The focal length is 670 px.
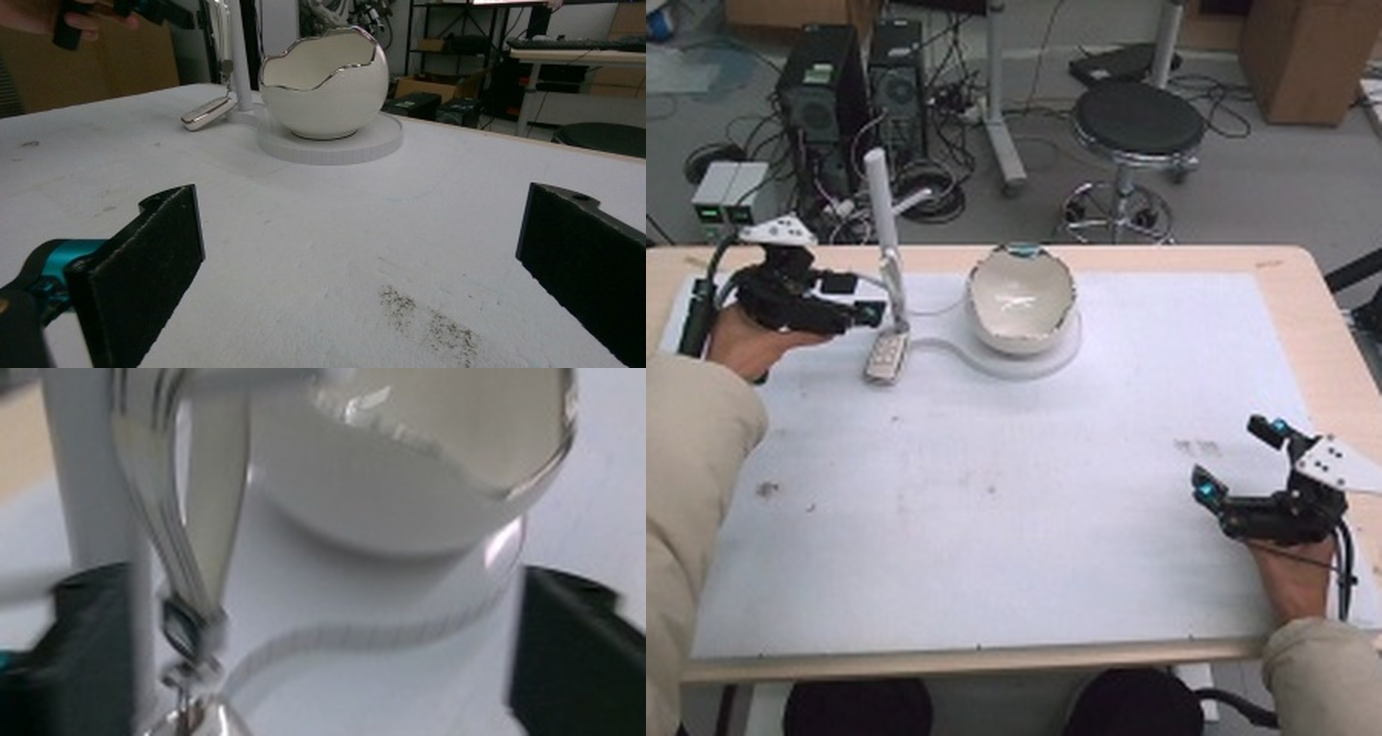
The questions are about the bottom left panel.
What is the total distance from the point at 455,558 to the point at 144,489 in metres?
0.181

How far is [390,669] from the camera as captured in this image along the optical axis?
0.256 m

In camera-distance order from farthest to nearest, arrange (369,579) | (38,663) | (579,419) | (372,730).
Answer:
(579,419) → (369,579) → (372,730) → (38,663)

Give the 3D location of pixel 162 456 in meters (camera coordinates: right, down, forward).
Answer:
(-0.029, -0.017, 0.120)

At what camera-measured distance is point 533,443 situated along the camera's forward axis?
269 mm

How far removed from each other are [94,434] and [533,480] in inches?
6.23

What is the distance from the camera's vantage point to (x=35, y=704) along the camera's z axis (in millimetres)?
70

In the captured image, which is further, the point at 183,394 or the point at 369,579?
the point at 369,579

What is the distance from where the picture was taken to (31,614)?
24.1 centimetres

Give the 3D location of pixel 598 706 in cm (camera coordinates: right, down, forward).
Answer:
(3.4, 1.9, 8.6)

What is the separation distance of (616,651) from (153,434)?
81mm

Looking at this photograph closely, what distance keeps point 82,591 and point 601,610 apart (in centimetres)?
7.2

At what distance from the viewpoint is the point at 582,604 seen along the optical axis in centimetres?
9.3

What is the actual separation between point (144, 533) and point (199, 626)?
0.025 metres

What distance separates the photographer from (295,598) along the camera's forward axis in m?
0.255

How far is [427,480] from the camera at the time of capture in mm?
216

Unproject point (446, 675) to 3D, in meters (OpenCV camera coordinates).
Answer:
(0.047, 0.047, 0.260)

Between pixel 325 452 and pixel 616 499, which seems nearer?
pixel 325 452

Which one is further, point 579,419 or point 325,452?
point 579,419

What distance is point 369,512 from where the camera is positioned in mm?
230

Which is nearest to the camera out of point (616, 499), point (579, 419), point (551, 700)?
point (551, 700)

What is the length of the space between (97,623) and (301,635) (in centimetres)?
16.6

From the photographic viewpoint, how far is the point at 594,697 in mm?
86
